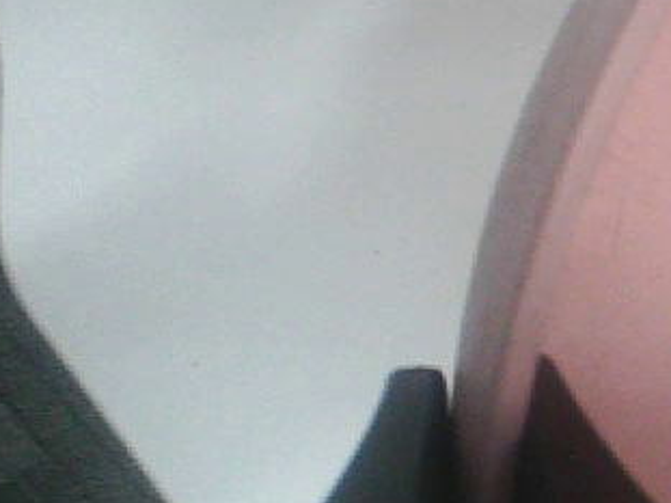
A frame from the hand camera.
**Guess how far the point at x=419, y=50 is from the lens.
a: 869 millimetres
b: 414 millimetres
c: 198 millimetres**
c

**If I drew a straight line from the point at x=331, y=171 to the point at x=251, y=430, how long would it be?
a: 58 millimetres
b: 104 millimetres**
a

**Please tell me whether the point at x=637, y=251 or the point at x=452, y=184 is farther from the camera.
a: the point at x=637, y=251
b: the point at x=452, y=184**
b

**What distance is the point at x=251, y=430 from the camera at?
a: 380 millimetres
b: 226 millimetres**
b

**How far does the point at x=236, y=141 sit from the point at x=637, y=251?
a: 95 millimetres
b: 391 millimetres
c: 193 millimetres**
a

